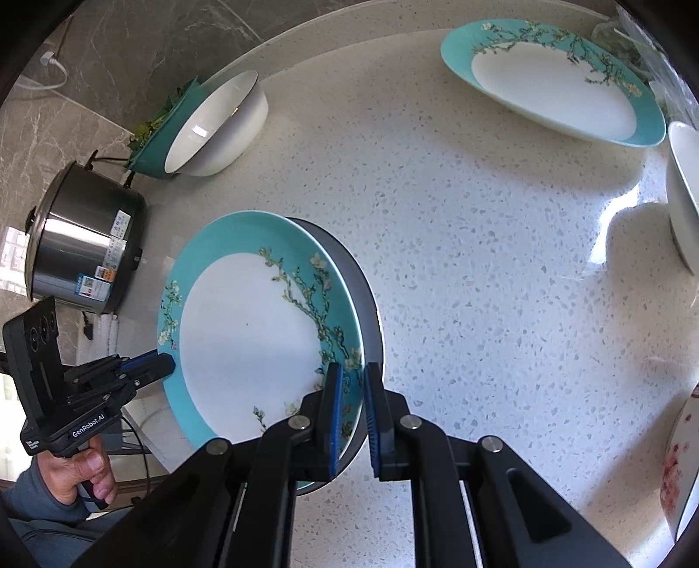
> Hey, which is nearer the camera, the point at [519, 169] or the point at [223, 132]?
the point at [519, 169]
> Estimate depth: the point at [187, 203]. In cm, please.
30.8 centimetres
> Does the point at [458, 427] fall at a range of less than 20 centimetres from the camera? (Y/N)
Y
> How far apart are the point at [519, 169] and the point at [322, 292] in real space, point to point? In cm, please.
15.6 centimetres
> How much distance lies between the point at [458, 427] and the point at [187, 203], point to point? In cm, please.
39.7 centimetres
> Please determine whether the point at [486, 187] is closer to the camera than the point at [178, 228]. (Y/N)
Y
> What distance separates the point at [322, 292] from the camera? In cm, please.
15.0 centimetres
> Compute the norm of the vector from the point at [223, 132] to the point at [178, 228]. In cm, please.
16.1 centimetres
